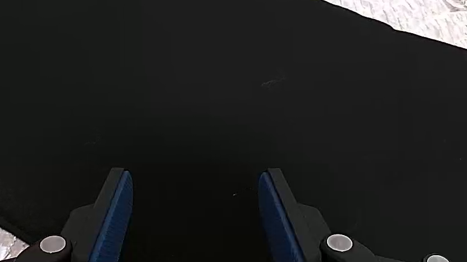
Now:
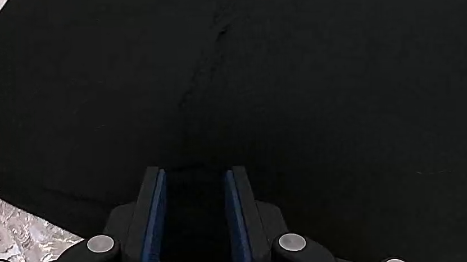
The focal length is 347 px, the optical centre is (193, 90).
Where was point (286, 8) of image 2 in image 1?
[370, 87]
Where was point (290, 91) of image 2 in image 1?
[377, 178]
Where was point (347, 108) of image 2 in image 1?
[424, 201]
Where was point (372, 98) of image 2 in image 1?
[443, 193]
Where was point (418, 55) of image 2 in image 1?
out of view
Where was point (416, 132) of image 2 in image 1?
out of view
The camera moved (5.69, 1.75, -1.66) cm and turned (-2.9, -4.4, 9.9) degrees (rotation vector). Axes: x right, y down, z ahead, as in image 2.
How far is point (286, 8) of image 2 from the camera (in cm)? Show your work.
Match in image 1: (370, 87)
Lens distortion: too large to triangulate
Depth ≈ 18.2 cm
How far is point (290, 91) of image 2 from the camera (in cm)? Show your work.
Match in image 1: (377, 178)
Lens distortion: too large to triangulate
Depth ≈ 15.0 cm
